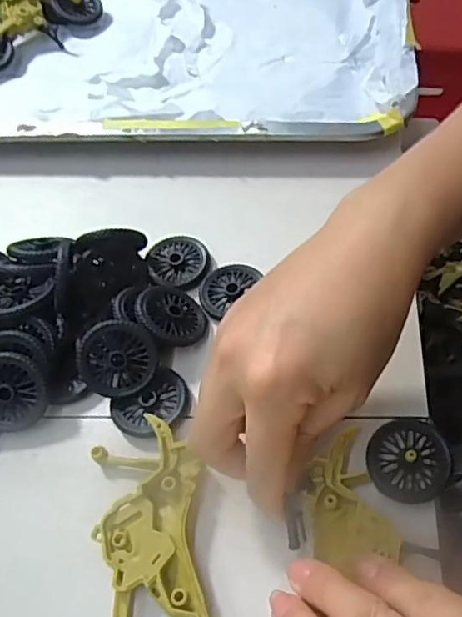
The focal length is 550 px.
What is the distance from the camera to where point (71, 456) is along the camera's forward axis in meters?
0.278

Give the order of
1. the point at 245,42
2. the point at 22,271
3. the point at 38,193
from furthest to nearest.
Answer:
the point at 245,42, the point at 38,193, the point at 22,271

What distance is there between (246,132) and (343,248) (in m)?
0.178

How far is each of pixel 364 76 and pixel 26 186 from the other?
0.816 feet

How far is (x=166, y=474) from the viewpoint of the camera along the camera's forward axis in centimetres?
25.1

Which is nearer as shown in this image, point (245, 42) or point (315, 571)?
point (315, 571)

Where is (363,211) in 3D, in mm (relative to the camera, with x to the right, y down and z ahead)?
(54, -38, 219)

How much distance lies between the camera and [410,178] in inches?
9.02

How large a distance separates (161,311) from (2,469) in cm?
10.8

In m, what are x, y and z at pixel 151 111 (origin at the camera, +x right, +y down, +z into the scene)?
(-0.052, -0.138, 0.412)

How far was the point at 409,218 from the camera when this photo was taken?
0.212 meters

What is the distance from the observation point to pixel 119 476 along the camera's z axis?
26.5 cm

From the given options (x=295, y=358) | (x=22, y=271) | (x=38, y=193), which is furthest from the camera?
(x=38, y=193)

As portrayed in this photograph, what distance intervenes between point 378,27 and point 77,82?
0.238m

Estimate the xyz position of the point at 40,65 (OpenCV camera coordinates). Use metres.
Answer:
(-0.145, -0.189, 0.472)

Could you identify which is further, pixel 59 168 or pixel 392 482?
pixel 59 168

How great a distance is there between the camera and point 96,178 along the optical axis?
392 millimetres

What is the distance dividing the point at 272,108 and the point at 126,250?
148mm

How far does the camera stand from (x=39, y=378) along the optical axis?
28.1 centimetres

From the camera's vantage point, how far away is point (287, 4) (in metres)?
0.476

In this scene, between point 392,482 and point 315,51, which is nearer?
point 392,482

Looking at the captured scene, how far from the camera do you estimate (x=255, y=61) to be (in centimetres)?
44.3

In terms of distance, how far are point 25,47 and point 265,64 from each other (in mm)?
197
